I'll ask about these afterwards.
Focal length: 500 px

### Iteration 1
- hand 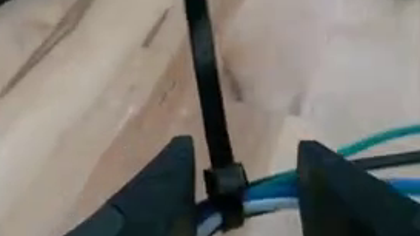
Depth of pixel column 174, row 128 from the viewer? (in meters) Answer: Looks like 0.180 meters.

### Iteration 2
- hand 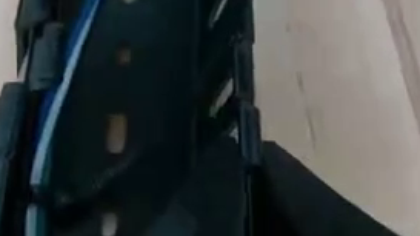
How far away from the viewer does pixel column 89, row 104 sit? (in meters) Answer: It's roughly 0.127 meters from the lens.
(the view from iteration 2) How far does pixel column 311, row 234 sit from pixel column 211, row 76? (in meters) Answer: Close to 0.069 meters.
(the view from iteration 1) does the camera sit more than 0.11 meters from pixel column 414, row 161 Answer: yes
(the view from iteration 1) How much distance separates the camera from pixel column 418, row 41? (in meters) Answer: I'd say 0.232 meters.
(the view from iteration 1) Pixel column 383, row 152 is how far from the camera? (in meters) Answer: About 0.177 meters.
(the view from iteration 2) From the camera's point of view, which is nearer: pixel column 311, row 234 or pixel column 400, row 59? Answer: Going with pixel column 311, row 234.
